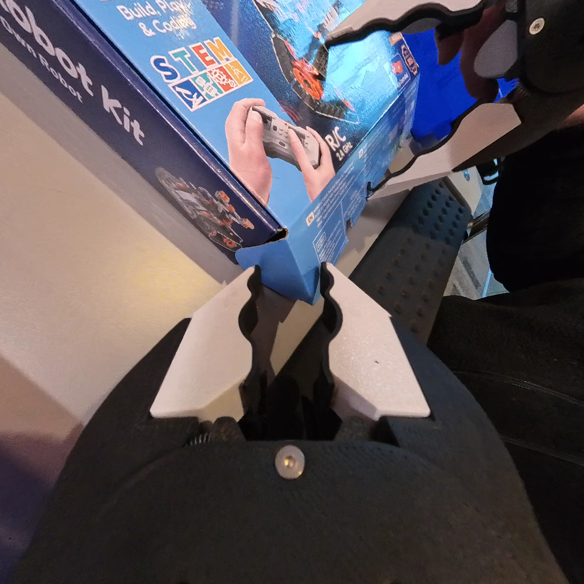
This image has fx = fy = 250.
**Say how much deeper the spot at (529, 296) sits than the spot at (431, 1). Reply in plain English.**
Around 11.9 cm deeper.

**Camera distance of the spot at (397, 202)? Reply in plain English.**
30.8 cm.

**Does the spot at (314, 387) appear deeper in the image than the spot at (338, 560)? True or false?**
True.

